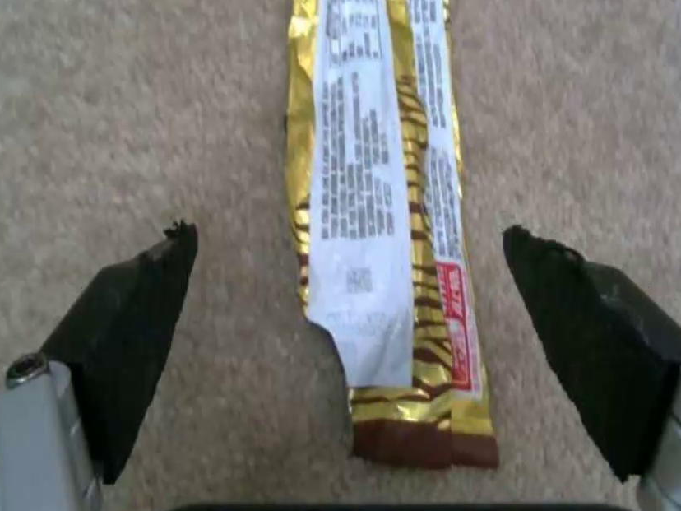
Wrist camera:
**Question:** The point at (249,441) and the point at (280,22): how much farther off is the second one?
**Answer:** About 50 millimetres further away.

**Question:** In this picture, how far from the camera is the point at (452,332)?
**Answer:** 144 millimetres.

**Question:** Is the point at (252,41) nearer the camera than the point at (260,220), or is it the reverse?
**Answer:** The point at (260,220) is closest.

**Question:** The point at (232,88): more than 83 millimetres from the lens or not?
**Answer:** yes

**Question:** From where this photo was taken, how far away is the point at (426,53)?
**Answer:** Close to 181 millimetres.

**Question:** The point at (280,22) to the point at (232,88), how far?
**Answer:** Looks like 35 millimetres.

